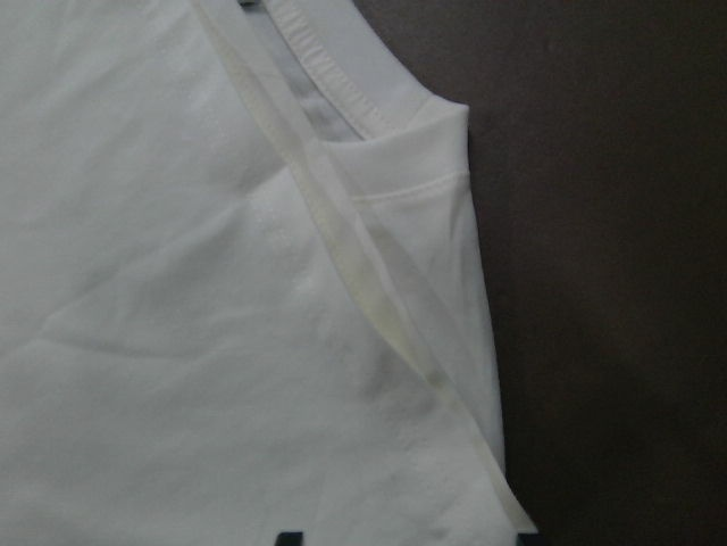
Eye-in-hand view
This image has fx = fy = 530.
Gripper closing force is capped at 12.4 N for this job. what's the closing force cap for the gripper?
The closing force is capped at 12.4 N.

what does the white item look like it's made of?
It looks like a thin, soft woven or knit fabric.

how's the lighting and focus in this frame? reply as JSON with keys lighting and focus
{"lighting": "dim", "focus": "slightly soft"}

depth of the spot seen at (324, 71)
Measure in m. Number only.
0.204

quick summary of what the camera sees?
A white garment with stitched edges and a few creases lies on a dark brown surface, with small dark tips showing at the frame's edges.

